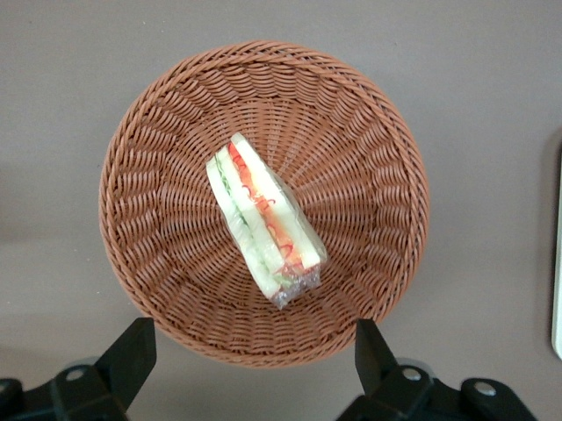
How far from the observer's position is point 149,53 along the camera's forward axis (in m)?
0.330

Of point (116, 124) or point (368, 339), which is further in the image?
point (116, 124)

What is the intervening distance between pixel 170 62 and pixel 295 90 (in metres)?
0.128

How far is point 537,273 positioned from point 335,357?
0.234 metres

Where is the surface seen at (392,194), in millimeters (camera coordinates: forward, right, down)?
(313, 101, -19)

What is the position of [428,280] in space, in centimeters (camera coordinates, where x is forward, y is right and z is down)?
(36.4, 15.6, 7.0)

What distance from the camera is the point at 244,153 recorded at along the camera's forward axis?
0.290 metres

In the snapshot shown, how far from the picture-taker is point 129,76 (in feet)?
1.096

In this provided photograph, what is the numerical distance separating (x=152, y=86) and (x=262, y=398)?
1.148 feet

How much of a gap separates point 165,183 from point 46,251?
0.158 m

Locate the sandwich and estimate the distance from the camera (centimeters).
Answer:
(262, 219), 25.5 centimeters

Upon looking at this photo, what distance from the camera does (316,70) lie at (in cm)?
27.3

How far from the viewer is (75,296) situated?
14.84 inches

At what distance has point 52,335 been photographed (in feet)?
1.266

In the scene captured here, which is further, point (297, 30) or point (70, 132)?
point (70, 132)

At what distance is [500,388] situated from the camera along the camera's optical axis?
94mm

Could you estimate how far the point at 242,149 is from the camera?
0.960ft

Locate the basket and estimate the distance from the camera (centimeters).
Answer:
(158, 175), 33.6 centimeters

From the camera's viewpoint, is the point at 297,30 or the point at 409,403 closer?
the point at 409,403
